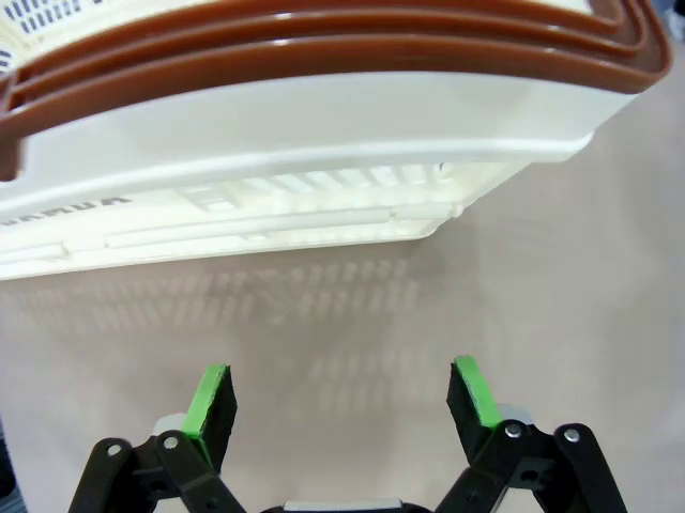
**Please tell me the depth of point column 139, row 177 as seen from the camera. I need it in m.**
around 0.081 metres

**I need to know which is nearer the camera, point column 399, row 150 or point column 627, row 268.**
point column 399, row 150

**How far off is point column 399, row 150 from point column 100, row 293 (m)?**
around 0.251 metres

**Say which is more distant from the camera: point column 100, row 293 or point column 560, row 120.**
point column 100, row 293

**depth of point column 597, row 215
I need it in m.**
around 0.264 metres

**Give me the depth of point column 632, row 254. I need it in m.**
around 0.261 metres

